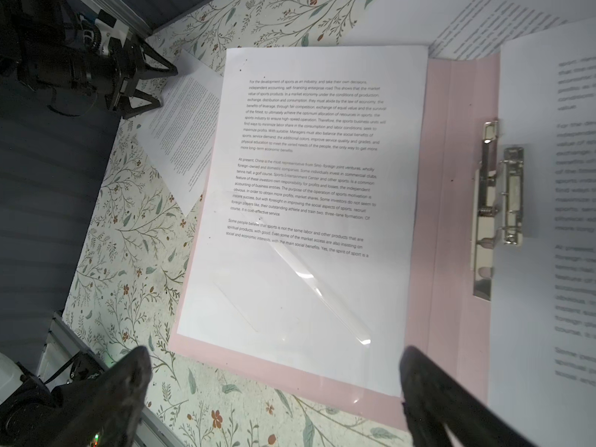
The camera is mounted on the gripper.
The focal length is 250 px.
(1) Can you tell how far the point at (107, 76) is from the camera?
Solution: 374 mm
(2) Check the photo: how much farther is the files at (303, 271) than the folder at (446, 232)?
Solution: 47 mm
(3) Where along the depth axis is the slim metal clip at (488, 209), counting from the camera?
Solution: 210 mm
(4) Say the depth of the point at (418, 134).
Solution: 254 mm
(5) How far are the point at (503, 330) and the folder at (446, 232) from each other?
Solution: 75 mm
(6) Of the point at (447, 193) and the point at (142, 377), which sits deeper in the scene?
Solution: The point at (447, 193)
